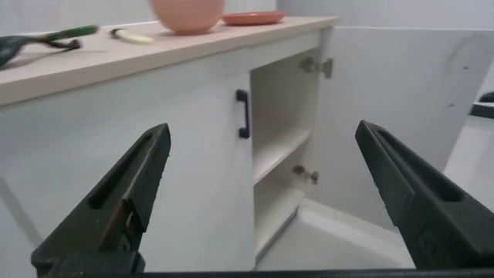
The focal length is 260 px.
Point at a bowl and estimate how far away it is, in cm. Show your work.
Location: (189, 16)
Endpoints: (157, 17), (220, 17)
Size in pixels = 220 - 157 = 63 px
True size ~ 11.4 cm
Depth = focal length * true size / size in pixels = 260 * 11.4 / 63 = 47.0 cm
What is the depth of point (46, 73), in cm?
23.4
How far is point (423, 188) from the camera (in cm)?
8.1
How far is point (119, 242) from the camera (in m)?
0.075
